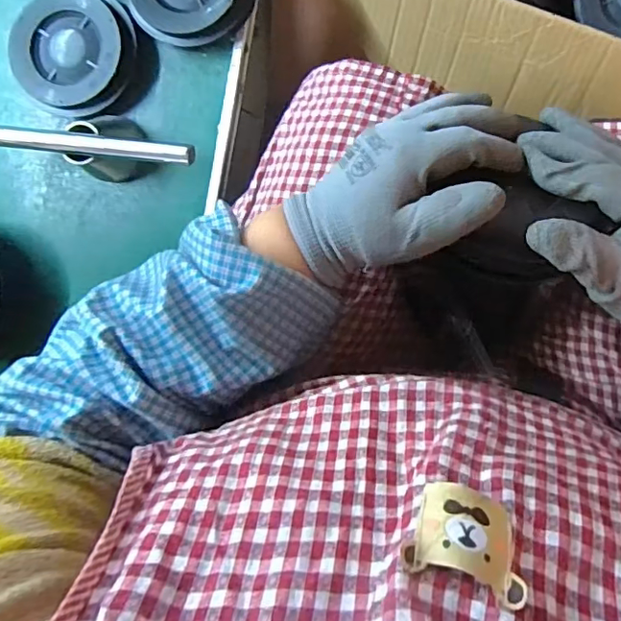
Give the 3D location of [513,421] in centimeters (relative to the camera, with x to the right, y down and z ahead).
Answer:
(10.5, 5.4, 27.6)

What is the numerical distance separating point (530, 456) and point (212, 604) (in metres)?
0.142

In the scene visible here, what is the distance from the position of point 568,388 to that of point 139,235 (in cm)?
40.9

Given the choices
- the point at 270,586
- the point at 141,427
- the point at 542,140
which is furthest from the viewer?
the point at 141,427

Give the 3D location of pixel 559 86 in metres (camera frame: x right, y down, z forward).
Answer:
(0.250, -0.224, 0.475)

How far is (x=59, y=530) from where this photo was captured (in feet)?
0.935

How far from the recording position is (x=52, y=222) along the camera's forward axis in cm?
56.1

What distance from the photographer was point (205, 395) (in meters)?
0.320

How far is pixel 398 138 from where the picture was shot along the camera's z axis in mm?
285

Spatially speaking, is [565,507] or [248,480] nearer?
[565,507]

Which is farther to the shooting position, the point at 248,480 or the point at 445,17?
the point at 445,17

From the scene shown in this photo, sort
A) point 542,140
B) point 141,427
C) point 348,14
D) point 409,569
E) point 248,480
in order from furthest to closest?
point 348,14, point 141,427, point 542,140, point 248,480, point 409,569

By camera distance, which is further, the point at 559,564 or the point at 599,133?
the point at 599,133

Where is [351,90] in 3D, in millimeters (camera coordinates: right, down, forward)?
(32, -170, 386)

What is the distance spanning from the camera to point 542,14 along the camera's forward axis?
0.432 metres

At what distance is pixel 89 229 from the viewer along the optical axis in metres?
0.555

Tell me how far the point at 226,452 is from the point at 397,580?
0.110 meters

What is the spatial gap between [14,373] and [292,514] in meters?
0.177

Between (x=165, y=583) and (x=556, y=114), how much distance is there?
0.319 meters

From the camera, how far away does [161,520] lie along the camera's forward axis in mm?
256

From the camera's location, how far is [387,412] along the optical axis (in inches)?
11.31

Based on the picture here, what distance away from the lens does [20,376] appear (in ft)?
1.068

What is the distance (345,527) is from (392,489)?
0.028 meters
